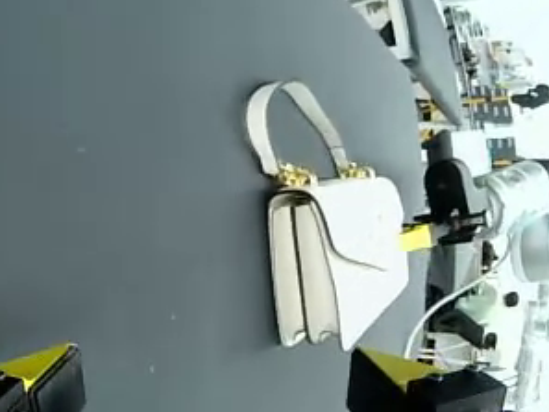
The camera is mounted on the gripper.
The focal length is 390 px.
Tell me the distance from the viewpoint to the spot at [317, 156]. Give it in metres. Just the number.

0.412

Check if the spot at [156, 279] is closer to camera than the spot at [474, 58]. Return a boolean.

true

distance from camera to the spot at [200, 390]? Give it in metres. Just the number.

0.252

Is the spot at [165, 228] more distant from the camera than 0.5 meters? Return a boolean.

false

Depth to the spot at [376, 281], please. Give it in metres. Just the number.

0.366

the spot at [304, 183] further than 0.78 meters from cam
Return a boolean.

false

